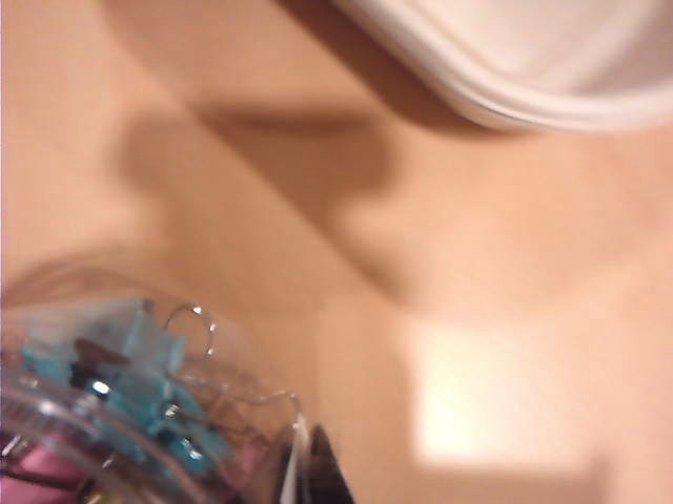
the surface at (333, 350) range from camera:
5.5in
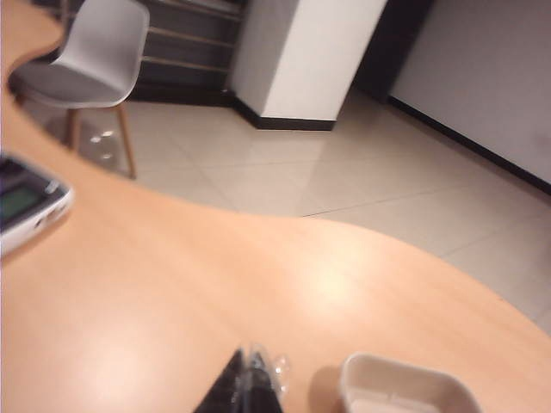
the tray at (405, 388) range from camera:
20.9in
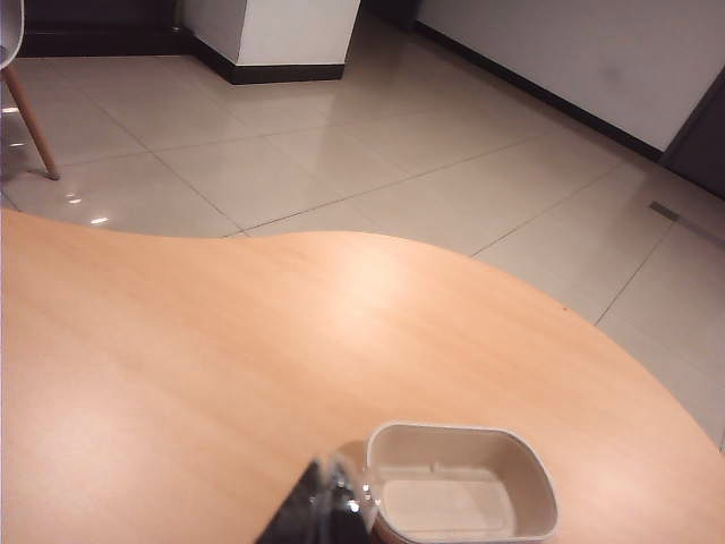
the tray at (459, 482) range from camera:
20.6in
